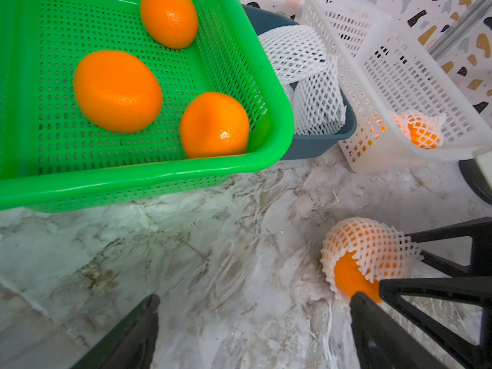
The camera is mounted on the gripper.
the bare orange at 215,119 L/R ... left
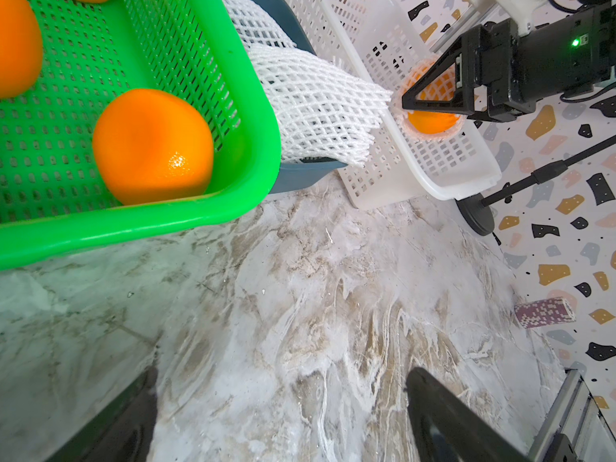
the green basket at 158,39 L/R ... left
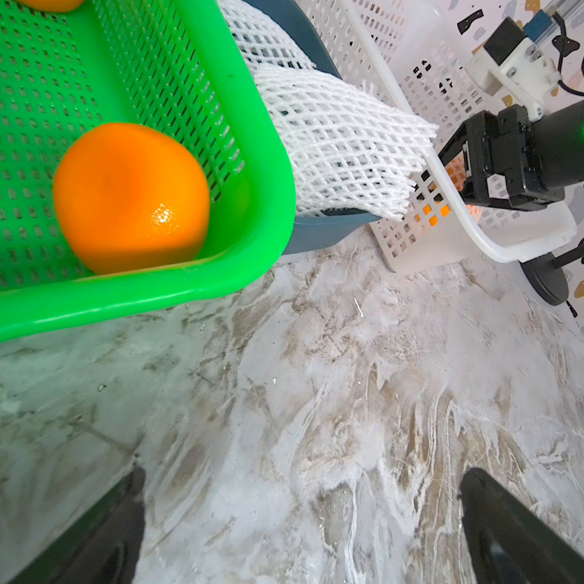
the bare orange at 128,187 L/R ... left
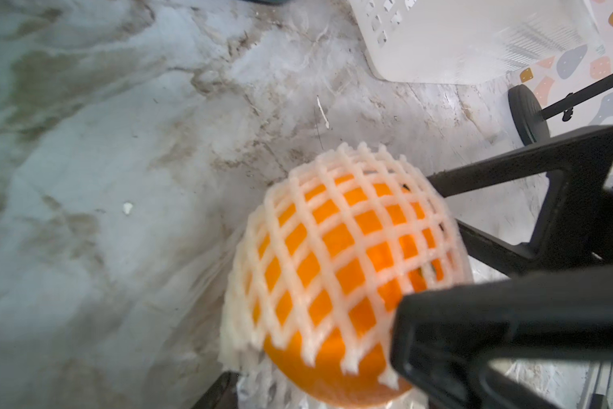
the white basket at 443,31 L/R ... right
